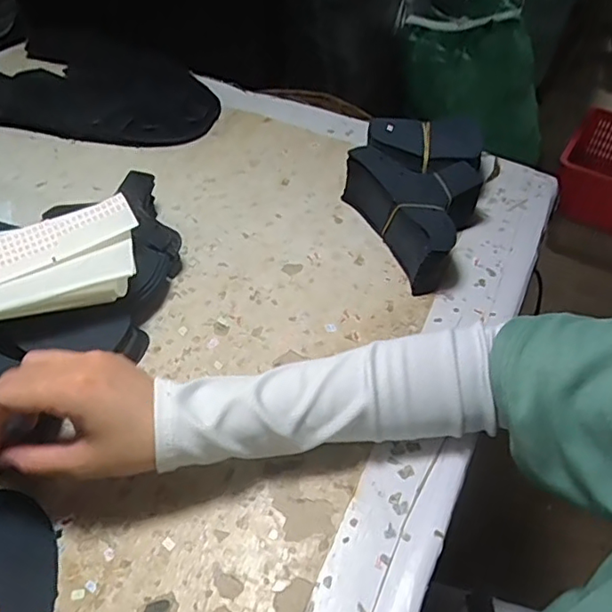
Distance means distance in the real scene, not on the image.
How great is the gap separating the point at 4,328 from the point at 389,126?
380mm

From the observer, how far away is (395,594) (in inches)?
13.37

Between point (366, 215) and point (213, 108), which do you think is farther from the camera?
point (213, 108)

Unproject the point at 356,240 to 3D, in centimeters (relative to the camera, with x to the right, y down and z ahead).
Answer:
(4.7, -6.2, 53.7)

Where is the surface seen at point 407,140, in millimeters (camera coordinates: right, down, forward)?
(96, -157, 538)

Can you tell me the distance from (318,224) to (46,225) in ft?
0.79

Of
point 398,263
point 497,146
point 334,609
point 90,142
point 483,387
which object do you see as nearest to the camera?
point 334,609

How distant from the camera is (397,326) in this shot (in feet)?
1.54

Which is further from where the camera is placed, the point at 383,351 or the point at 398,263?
the point at 398,263

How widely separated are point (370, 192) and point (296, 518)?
0.30 metres

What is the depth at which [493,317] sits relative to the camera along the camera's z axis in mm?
479

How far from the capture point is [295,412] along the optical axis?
1.168 feet

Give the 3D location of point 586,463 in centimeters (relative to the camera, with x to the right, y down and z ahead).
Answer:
(15.2, 8.6, 30.9)

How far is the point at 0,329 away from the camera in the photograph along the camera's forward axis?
41.7 cm

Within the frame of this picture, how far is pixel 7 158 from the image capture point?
60.8 cm

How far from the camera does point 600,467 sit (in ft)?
0.99

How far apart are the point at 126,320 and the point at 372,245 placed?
0.762ft

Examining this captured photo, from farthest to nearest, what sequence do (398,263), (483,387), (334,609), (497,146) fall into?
(497,146), (398,263), (483,387), (334,609)

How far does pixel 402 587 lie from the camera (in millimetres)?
343

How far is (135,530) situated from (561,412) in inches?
10.53

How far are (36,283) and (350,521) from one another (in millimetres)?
274

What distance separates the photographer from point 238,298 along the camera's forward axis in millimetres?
489

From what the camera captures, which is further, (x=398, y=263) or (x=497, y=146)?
(x=497, y=146)
